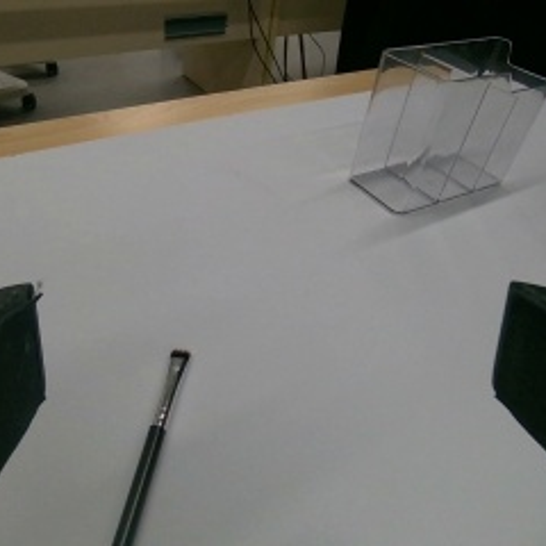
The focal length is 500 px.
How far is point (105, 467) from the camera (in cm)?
20.7
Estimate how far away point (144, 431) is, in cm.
22.1
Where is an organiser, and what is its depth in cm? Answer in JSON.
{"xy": [456, 101], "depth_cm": 31.2}
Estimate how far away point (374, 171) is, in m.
0.374
